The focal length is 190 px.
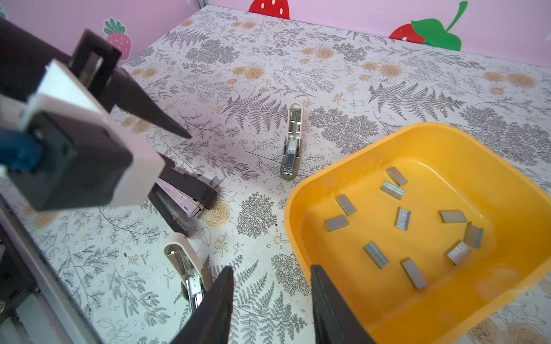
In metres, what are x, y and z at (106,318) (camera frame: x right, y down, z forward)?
(-0.203, 0.174, 0.236)

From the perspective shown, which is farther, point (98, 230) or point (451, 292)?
point (98, 230)

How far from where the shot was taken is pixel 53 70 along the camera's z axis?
0.365 feet

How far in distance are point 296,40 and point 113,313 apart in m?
0.602

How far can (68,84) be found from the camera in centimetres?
10.6

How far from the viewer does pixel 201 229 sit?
27.8 centimetres

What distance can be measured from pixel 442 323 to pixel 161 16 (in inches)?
35.55

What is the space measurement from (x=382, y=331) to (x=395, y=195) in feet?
0.488

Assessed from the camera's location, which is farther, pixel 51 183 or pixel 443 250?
pixel 443 250

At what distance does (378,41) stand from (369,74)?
0.125 meters

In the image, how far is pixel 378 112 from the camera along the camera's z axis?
1.148ft

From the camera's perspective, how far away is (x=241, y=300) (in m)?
0.230

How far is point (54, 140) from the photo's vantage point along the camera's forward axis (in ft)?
0.248

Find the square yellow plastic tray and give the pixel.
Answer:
(522, 208)

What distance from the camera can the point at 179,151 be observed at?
35.6cm

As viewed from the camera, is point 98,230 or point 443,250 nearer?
point 443,250

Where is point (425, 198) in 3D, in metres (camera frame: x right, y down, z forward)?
(0.206, 0.040, 0.259)

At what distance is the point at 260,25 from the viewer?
56.1 cm
